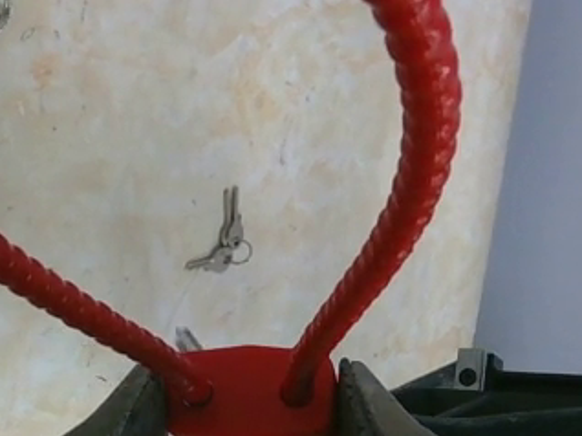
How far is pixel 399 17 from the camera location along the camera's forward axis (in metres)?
0.06

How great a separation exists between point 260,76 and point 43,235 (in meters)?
0.15

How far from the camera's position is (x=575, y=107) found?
2.289ft

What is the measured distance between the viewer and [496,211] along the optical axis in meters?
0.72

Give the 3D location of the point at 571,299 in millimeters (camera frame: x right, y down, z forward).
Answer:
(269, 79, 697)

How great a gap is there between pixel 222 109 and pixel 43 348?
147 millimetres

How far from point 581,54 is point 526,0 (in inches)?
3.04

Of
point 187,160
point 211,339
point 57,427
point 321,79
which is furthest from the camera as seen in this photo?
point 321,79

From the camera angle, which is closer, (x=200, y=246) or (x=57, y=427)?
(x=57, y=427)

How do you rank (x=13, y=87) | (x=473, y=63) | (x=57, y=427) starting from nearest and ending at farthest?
(x=13, y=87) → (x=57, y=427) → (x=473, y=63)

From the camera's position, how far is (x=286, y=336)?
0.44 m

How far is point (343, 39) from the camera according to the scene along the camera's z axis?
0.44m

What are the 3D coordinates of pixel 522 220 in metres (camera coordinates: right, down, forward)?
(0.228, 0.004, 0.723)

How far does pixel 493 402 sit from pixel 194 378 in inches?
4.49

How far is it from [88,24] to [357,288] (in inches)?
9.05

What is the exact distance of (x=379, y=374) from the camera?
1.835 feet

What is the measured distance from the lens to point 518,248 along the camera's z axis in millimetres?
724

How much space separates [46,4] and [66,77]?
0.03 m

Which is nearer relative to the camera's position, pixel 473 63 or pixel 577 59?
pixel 473 63

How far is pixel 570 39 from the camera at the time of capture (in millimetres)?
701

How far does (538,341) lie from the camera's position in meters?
0.71

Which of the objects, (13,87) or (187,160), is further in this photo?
(187,160)

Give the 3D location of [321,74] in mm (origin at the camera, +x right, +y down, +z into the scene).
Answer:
(17, -82, 427)
